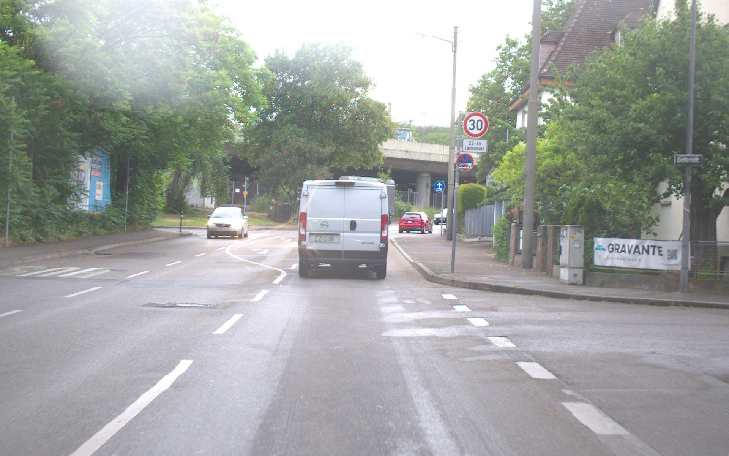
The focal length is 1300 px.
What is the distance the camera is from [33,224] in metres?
39.5

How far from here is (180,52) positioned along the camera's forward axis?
173 ft

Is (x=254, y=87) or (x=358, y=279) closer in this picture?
(x=358, y=279)

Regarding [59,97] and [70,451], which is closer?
[70,451]

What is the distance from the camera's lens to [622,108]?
85.0 ft

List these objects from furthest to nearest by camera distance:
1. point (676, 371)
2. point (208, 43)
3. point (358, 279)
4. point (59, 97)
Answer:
1. point (208, 43)
2. point (59, 97)
3. point (358, 279)
4. point (676, 371)

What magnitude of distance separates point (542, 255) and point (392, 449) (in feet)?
83.7

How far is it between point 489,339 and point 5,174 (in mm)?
22435

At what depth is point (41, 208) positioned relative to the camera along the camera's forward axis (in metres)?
39.7

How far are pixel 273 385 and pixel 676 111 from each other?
1503 cm

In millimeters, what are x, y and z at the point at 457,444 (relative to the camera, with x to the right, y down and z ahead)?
(647, 1493, 8842)

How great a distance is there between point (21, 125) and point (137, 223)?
1892 cm

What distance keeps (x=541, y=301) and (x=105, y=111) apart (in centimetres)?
2109

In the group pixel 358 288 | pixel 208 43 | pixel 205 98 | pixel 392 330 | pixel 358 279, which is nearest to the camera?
pixel 392 330

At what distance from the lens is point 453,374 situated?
12.8 metres

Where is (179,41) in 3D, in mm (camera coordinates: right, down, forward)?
(-6605, -6528, 47147)

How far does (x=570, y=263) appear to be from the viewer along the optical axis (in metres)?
30.1

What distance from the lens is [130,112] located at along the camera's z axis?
1564 inches

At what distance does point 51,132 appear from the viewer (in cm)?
3984

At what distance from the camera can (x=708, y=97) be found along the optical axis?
2443 cm

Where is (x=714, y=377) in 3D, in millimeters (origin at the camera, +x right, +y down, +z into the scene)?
(3487, 1517, 12872)

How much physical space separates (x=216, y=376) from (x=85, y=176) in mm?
33555

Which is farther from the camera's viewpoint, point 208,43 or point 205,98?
point 205,98
